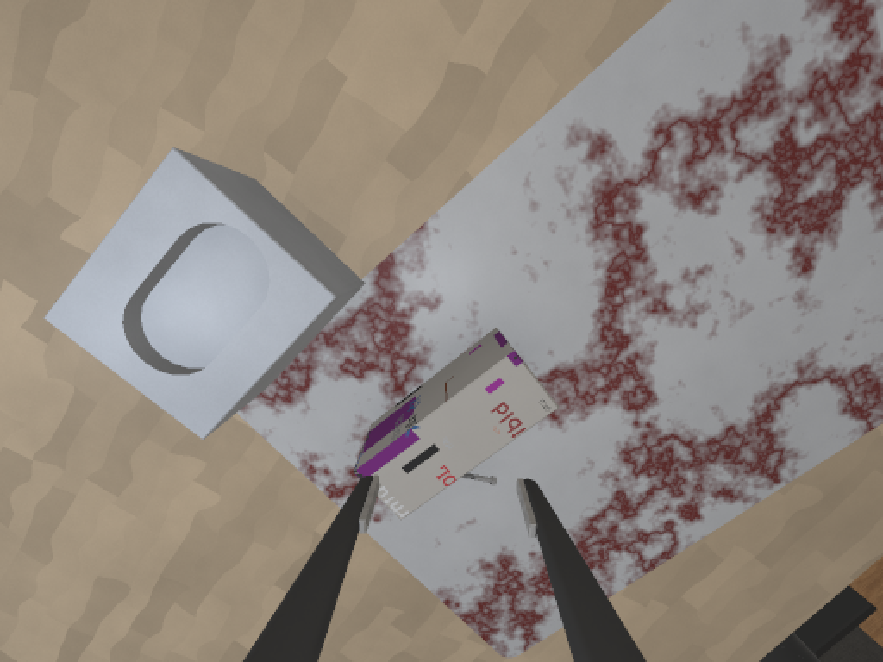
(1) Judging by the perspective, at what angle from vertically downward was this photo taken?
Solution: 13°
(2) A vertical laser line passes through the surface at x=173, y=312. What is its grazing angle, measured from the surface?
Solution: 90°
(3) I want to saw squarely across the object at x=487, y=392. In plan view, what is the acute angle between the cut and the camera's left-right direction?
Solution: 54°
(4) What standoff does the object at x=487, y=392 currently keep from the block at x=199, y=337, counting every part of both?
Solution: 6 cm
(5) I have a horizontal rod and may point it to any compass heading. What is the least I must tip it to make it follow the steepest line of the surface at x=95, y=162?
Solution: 0°
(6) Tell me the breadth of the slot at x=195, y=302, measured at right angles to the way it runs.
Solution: 4 cm
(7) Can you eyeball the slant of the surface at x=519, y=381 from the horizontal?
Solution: 0°
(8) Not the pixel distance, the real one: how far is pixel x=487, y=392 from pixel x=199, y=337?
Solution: 12 cm
